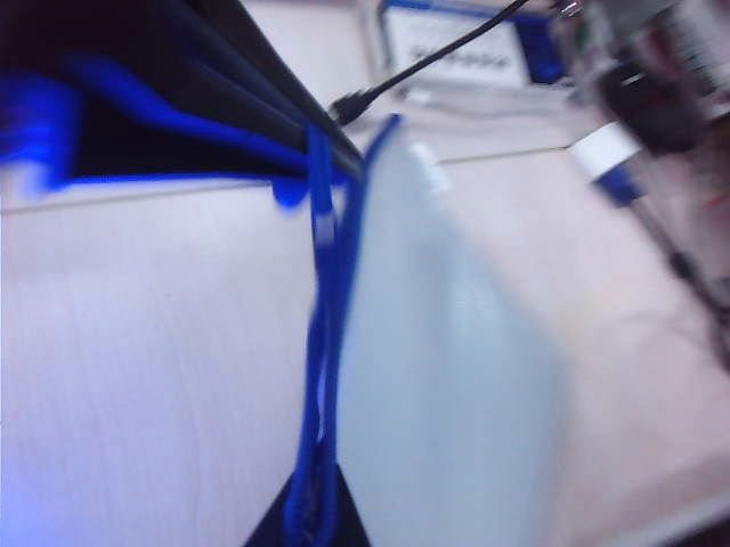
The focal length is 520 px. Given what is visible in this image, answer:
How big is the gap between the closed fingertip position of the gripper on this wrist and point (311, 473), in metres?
0.002

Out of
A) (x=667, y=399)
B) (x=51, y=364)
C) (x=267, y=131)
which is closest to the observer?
(x=267, y=131)

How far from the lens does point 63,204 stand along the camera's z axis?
1.152ft

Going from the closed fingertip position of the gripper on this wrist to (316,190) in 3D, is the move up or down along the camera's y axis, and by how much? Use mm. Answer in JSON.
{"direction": "up", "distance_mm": 60}

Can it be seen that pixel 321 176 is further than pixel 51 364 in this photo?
No

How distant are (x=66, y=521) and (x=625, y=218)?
487mm

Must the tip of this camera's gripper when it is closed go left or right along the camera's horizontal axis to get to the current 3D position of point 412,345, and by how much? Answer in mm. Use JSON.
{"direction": "right", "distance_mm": 38}

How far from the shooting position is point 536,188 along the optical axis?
46.9 cm

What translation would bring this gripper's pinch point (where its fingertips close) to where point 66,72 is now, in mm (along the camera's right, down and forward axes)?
(-50, -76, 5)

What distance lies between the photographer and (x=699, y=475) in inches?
15.70

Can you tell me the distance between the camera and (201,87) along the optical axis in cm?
12.3

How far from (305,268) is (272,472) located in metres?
0.140

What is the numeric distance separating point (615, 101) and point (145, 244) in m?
0.457

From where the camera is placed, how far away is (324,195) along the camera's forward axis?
0.472 feet

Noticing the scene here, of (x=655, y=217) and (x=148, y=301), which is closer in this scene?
(x=148, y=301)

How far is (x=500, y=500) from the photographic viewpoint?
344 mm

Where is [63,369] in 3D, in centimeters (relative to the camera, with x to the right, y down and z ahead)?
(-18.5, 5.9, 31.2)

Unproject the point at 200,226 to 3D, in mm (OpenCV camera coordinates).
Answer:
(-122, -33, 371)

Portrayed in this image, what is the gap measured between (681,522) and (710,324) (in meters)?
0.184

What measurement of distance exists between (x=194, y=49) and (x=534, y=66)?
44.7 cm

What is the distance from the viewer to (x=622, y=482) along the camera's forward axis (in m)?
0.379

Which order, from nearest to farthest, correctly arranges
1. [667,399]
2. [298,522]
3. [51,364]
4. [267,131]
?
1. [298,522]
2. [267,131]
3. [51,364]
4. [667,399]

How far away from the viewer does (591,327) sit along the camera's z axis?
1.394ft

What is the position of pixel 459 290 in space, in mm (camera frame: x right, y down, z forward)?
(68, 14, 402)

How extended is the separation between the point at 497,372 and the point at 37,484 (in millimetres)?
296

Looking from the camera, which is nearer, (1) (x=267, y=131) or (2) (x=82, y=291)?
(1) (x=267, y=131)

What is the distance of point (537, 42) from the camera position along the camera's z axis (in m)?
0.515
